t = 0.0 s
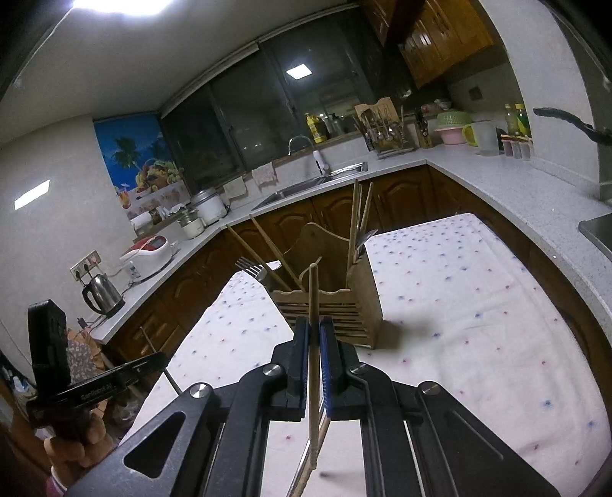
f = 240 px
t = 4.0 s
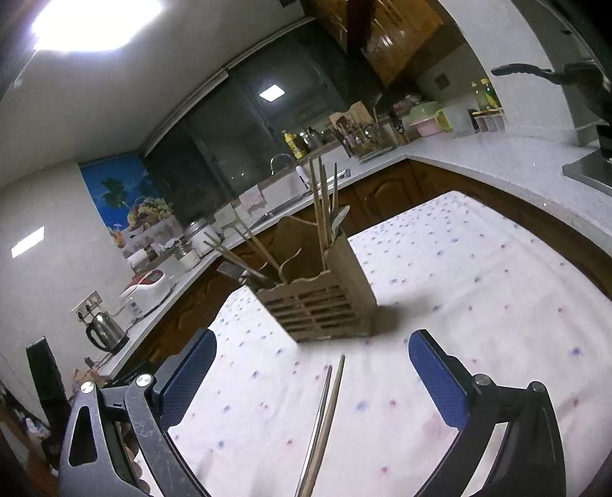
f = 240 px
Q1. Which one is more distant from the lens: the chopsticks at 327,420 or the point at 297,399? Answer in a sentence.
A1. My answer is the point at 297,399.

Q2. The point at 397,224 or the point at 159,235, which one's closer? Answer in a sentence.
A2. The point at 397,224 is closest.

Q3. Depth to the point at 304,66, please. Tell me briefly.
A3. Looks like 1.486 meters.

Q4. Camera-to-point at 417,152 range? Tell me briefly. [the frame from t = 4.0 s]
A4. Estimated at 0.962 meters.

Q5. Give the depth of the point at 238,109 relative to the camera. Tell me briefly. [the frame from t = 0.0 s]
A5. 1.773 meters or so.

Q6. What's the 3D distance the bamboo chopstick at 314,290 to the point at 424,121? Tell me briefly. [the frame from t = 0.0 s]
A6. Straight line: 1.625 meters.

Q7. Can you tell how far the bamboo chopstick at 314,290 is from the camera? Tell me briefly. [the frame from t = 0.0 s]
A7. 0.134 meters.

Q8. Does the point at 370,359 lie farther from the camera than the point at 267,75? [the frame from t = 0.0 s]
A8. nope

